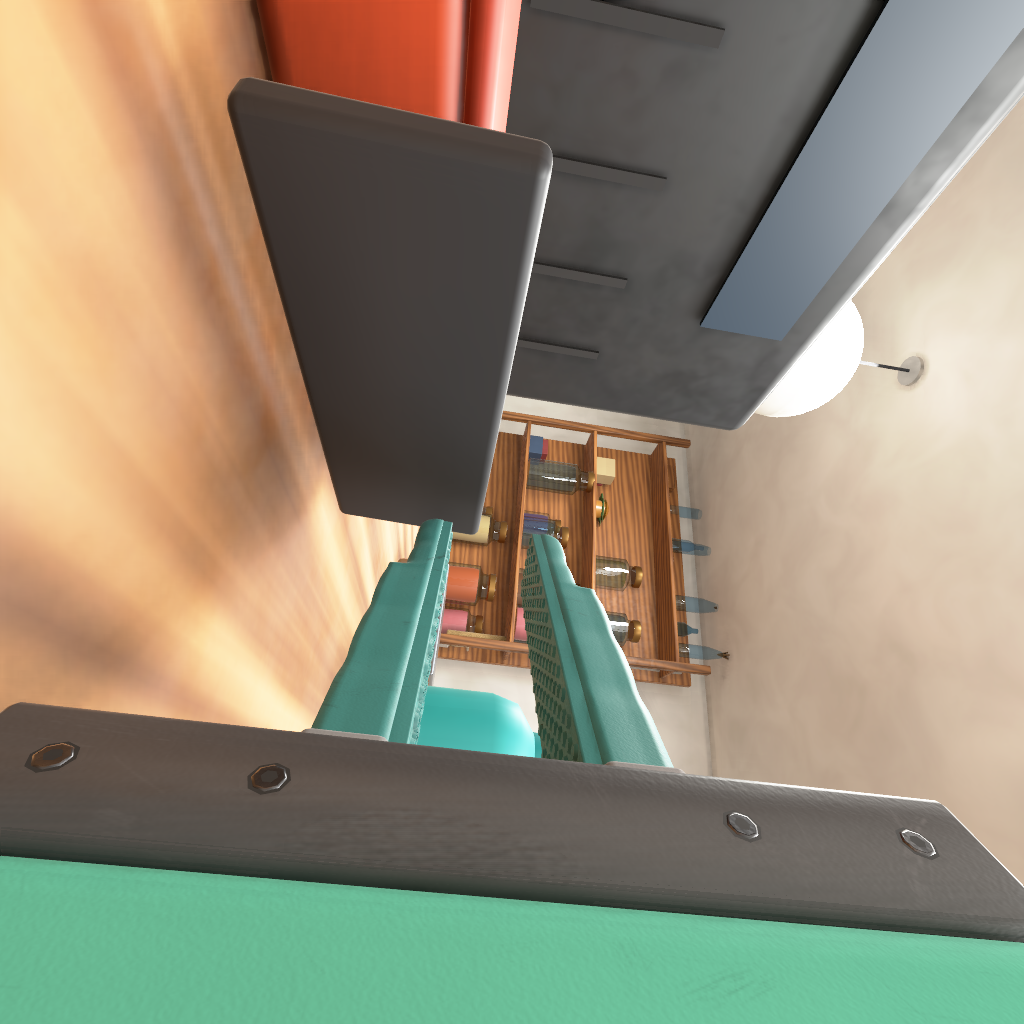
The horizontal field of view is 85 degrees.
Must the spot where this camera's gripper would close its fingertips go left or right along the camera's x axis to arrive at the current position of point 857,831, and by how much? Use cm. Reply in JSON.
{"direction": "right", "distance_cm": 5.4}

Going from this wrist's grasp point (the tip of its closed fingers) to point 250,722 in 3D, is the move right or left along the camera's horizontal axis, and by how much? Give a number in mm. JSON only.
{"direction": "left", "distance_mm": 82}

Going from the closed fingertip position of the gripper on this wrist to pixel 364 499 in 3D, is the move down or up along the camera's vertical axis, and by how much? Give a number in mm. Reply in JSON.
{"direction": "up", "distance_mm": 22}

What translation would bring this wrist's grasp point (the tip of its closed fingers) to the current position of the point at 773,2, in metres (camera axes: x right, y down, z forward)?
(0.178, -0.346, 0.149)

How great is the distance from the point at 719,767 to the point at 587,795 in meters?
4.52

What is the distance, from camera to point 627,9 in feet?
1.19

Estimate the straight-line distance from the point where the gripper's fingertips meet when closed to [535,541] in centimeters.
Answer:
2.2

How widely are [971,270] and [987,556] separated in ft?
4.18

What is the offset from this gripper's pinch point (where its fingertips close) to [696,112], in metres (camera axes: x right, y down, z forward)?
(0.148, -0.317, 0.208)

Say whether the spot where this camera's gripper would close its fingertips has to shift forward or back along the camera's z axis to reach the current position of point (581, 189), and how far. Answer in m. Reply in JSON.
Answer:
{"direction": "forward", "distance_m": 0.265}

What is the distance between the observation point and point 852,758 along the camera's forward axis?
272.2 cm

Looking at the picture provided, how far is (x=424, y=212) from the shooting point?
111 millimetres

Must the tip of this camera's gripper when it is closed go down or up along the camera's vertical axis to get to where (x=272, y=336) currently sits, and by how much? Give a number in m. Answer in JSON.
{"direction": "up", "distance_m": 0.069}

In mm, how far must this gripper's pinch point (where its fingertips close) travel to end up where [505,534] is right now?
4082

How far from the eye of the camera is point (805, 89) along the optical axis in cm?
39.7

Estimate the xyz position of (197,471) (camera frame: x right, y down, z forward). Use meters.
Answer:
(-0.074, -0.010, 0.131)

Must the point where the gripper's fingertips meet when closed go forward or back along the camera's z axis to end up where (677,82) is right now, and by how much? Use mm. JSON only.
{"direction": "forward", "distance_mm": 192}

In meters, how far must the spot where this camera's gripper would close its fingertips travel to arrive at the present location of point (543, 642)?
0.07

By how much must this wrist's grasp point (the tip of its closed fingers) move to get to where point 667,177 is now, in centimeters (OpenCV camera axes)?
(13.8, -29.4, 25.1)

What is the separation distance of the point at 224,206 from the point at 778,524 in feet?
13.01
